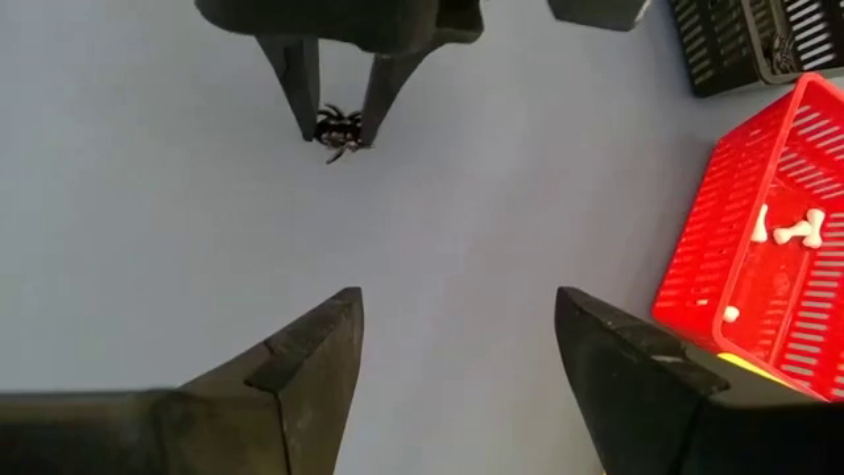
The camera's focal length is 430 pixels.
hand-frame displacement to the small dark spider located at (338, 127) = left: 1.9 inches, up: 1.4 inches, forward: 3.9 inches
the red plastic basket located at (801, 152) lateral position vs fingertips = right: 8.5 inches
approach-axis distance from fingertips to the red plastic basket = 6.2 inches
